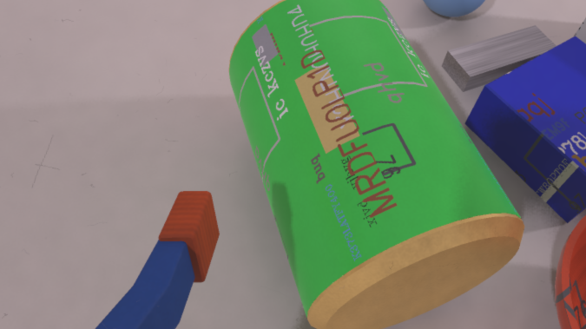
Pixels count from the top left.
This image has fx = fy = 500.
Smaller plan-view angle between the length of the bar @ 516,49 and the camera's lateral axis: 24 deg
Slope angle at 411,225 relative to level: 14 deg
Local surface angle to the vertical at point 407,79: 72 deg
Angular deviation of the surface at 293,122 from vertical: 45 deg
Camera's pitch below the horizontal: 57 deg
